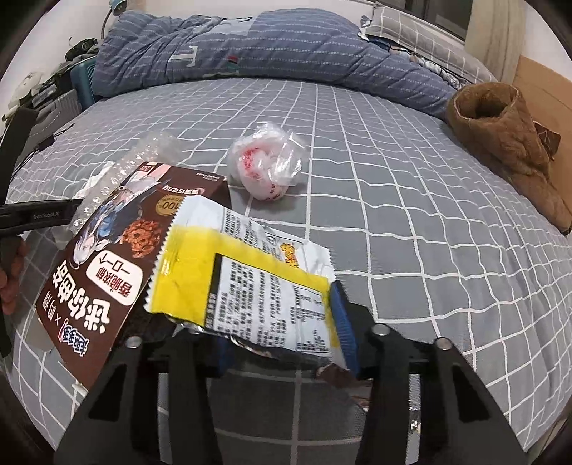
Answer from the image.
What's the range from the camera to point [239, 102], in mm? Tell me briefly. The distance from the camera to point [239, 102] is 414 millimetres.
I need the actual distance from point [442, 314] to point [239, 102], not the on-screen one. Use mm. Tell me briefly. Measured point to point, point [442, 314] and point [239, 102] are 506 millimetres apart.
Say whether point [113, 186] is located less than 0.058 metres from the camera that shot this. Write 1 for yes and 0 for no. 0
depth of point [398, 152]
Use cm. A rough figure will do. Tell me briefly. From where the picture was taken, point [398, 152] is about 30 centimetres away.
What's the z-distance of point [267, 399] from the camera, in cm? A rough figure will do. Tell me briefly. Point [267, 399] lies at roughly 9 centimetres from the camera.
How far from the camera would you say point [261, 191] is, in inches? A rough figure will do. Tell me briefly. In this image, the depth of point [261, 191] is roughly 7 inches.
